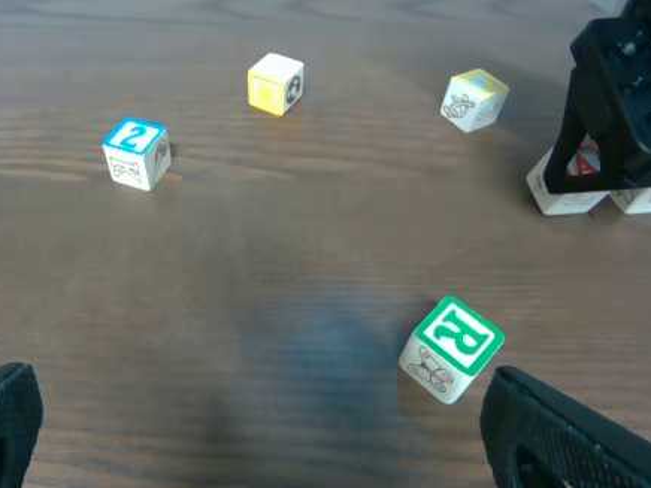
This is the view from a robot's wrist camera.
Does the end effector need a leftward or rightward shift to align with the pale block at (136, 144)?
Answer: Easy: left.
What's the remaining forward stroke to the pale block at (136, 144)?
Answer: 207 mm.
